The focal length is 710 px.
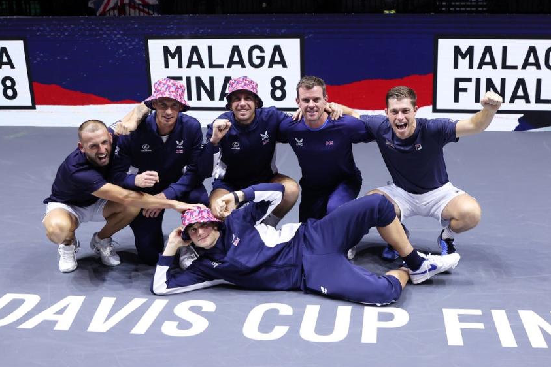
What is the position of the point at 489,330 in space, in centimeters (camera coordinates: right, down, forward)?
(141, 97, 471)

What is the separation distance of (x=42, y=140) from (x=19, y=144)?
0.34 meters

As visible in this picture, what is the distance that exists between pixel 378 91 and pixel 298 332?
21.0 feet

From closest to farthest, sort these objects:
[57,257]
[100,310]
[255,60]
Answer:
[100,310] → [57,257] → [255,60]

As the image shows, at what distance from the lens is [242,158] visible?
245 inches

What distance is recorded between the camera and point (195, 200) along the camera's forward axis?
6.06 metres

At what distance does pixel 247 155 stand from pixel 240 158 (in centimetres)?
7

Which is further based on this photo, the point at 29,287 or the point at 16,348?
the point at 29,287

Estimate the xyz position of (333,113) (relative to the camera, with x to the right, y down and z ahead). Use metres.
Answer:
(0.50, -0.60, 6.10)

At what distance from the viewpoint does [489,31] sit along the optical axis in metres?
9.93

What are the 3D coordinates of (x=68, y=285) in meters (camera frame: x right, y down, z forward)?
(-1.65, 0.81, 5.65)

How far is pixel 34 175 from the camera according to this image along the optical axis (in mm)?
8527

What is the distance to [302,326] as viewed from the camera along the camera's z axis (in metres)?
4.82

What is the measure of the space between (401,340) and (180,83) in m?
2.89

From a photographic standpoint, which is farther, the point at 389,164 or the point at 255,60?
the point at 255,60

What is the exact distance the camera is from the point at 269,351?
4.50 m

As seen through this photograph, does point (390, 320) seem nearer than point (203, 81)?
Yes

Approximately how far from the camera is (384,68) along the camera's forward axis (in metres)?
10.5

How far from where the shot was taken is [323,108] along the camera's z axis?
611 cm

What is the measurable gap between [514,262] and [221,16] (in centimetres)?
619

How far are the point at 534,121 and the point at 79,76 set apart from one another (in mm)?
6851

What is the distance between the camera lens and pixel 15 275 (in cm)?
581

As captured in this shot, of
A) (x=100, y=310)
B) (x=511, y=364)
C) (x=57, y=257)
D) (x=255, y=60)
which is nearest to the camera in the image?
(x=511, y=364)
